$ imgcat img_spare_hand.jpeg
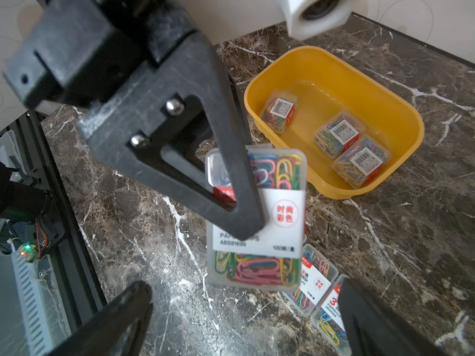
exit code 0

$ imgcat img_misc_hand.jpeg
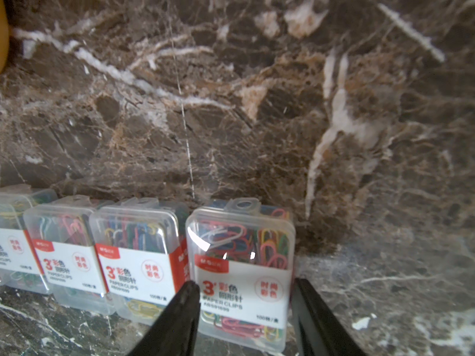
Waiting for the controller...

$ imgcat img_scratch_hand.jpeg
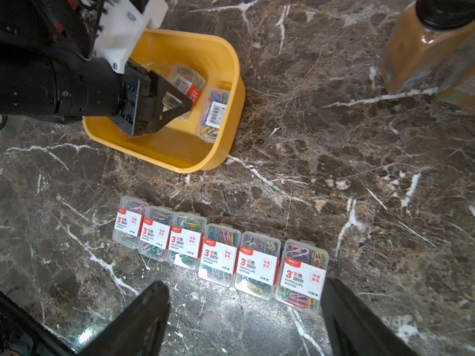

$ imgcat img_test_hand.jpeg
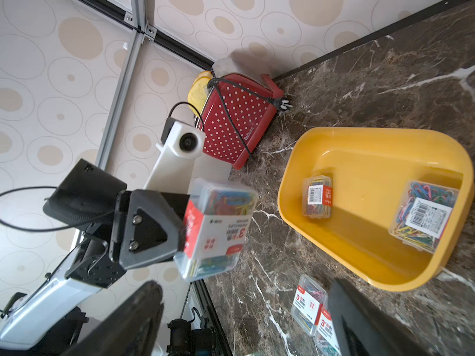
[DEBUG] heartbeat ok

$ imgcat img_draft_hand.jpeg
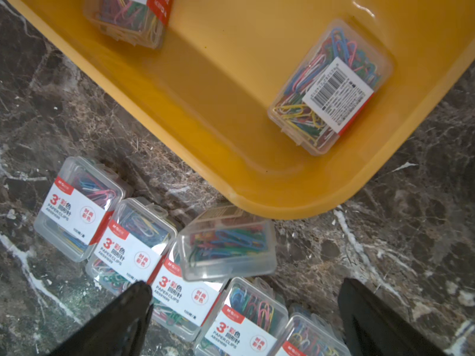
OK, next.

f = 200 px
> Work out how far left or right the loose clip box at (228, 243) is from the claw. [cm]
It's 1.0 cm to the left.
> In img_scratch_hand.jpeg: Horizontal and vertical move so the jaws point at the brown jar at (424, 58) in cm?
Needs 15.8 cm to the right and 9.7 cm up to point at the brown jar at (424, 58).
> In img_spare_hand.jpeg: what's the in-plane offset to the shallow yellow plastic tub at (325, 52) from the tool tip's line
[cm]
Go 13.0 cm to the right and 11.2 cm up.
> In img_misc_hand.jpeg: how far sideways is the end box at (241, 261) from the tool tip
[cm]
0.3 cm to the left, more or less.
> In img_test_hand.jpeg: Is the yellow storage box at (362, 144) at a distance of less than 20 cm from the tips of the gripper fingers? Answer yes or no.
No
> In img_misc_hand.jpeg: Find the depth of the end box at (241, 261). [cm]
Maybe 9.2 cm.
